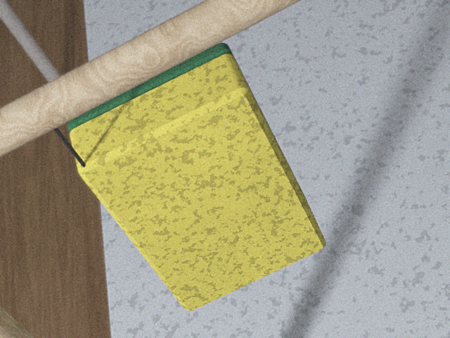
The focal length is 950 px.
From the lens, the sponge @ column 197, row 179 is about 35.5 centimeters away.
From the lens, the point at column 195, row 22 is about 30.5 centimeters away.
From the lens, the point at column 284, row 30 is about 78.1 centimeters away.
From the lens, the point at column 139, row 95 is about 35.2 centimeters away.
